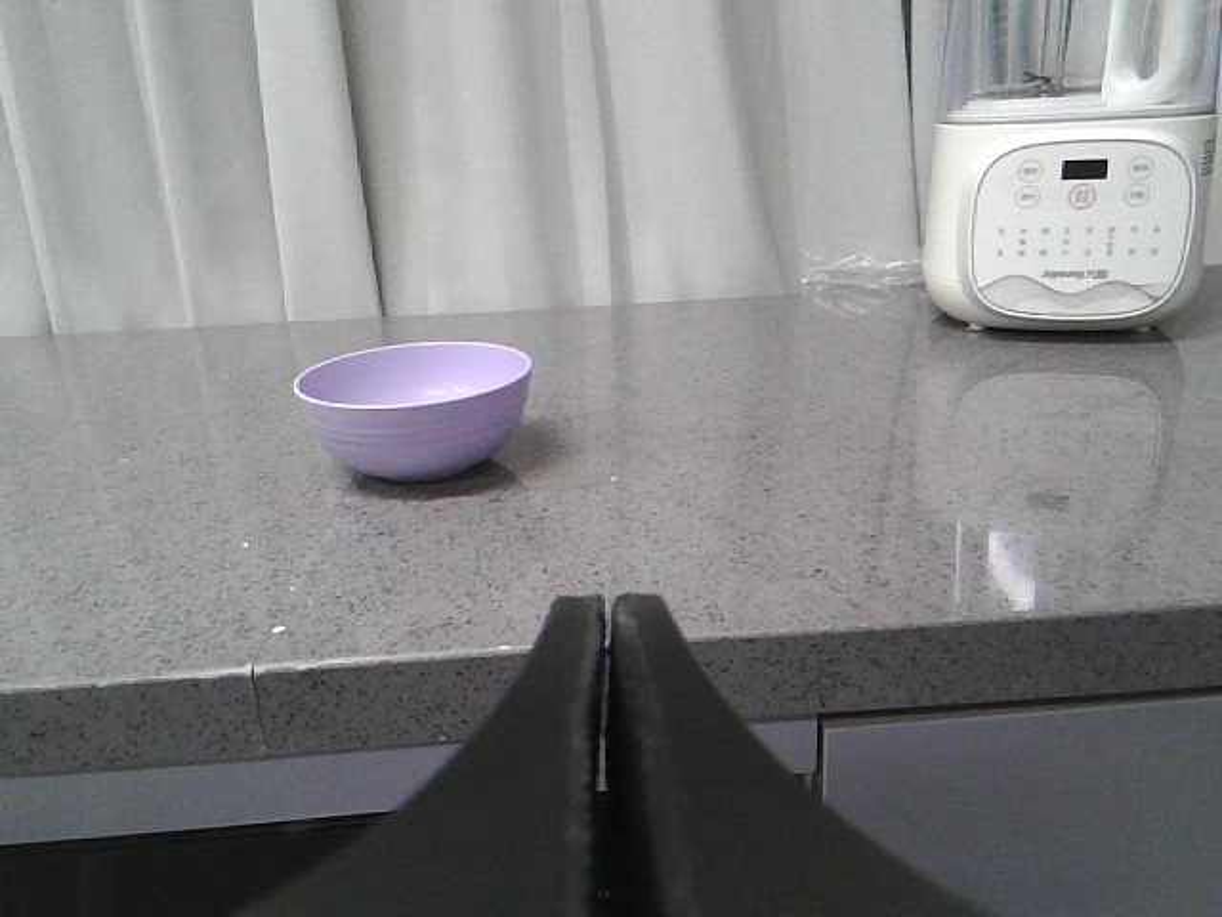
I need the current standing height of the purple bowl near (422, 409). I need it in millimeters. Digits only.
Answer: 58
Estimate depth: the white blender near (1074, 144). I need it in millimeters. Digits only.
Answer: 695
